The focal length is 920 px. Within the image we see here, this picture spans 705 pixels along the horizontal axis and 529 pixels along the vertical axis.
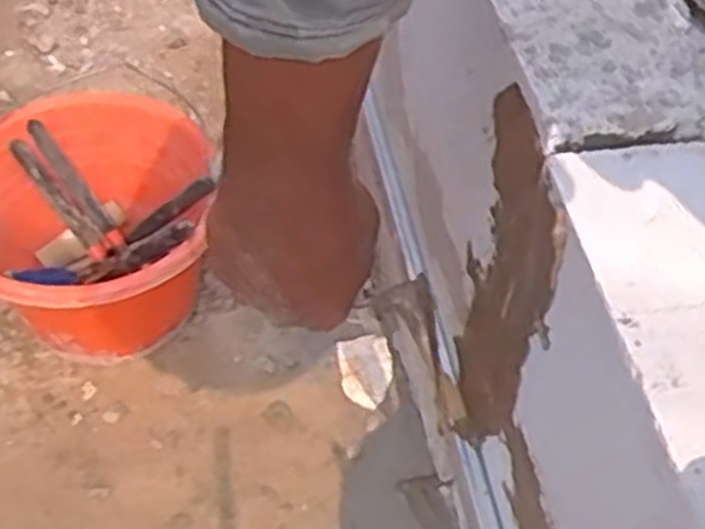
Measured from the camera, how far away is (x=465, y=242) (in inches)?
24.01

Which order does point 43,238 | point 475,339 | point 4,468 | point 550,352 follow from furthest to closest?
point 43,238 > point 4,468 > point 475,339 > point 550,352

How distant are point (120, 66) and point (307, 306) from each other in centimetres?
68.7

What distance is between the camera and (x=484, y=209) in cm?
56.9

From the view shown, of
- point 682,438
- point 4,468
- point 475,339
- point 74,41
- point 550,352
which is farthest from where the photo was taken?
point 74,41

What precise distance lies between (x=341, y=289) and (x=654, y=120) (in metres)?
0.181

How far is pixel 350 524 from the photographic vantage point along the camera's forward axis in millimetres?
742

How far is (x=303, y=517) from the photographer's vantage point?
0.745 meters

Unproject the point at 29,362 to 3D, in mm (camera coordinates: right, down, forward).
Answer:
(-286, 87, 815)

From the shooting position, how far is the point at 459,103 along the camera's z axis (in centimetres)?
59.2

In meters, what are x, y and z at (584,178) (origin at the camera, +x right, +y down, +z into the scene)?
(0.112, -0.041, 0.447)

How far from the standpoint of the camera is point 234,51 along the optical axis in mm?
348

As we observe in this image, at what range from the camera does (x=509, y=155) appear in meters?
0.511

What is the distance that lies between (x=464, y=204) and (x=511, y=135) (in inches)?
3.98

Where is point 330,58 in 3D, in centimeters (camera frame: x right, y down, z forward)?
(-0.8, -7.6, 33.9)

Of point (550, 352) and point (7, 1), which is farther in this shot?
point (7, 1)

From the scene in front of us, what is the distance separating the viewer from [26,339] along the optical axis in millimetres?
832

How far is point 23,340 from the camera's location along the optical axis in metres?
0.832

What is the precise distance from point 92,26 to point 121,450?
21.46 inches

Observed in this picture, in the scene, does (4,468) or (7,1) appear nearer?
(4,468)

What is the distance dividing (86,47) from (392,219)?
1.627 ft

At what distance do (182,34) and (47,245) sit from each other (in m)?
0.348

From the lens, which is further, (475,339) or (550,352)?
(475,339)
